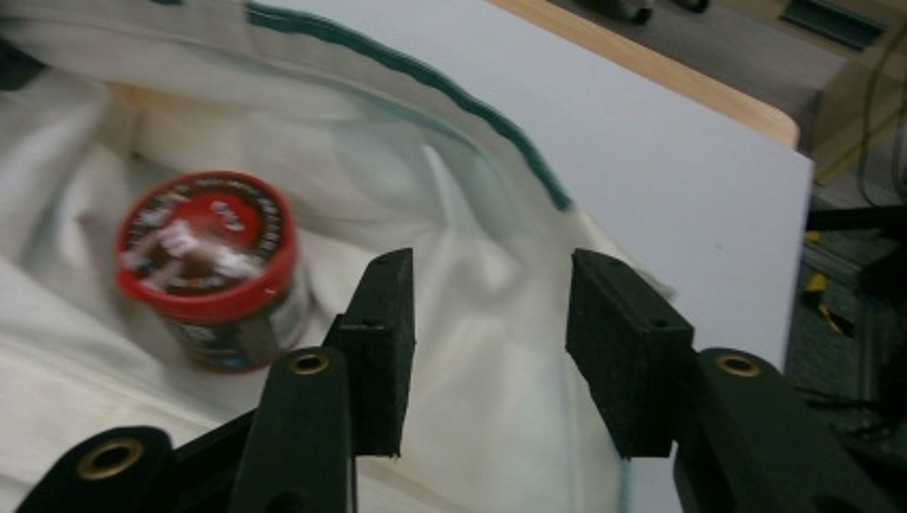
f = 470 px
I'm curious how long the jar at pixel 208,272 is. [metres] roughly 0.090 metres
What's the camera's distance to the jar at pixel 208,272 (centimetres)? roughly 16.7 centimetres
